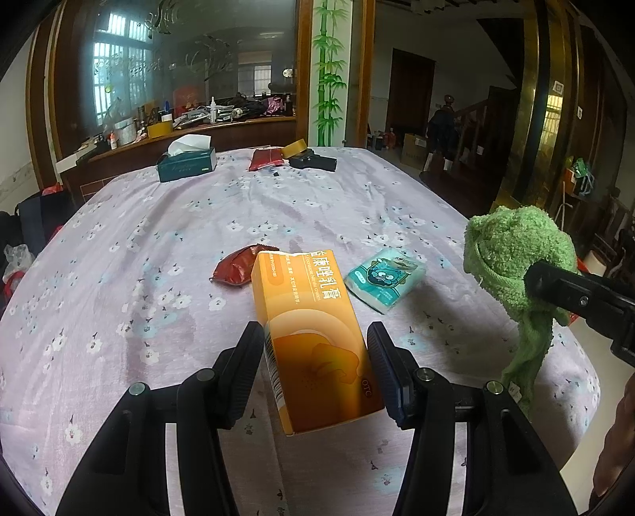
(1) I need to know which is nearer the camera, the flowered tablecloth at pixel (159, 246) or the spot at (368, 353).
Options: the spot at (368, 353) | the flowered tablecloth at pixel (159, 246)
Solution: the spot at (368, 353)
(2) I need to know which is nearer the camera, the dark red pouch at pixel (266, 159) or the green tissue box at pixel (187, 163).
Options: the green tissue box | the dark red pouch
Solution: the green tissue box
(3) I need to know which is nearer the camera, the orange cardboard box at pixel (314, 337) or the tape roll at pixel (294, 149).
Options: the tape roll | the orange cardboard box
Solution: the orange cardboard box
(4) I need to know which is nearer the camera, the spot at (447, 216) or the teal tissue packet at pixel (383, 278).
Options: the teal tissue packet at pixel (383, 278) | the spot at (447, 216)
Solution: the teal tissue packet at pixel (383, 278)
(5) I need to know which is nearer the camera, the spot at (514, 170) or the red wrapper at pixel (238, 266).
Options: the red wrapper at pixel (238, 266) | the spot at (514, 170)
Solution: the red wrapper at pixel (238, 266)
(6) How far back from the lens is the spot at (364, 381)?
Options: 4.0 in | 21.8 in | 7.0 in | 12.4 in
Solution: 4.0 in
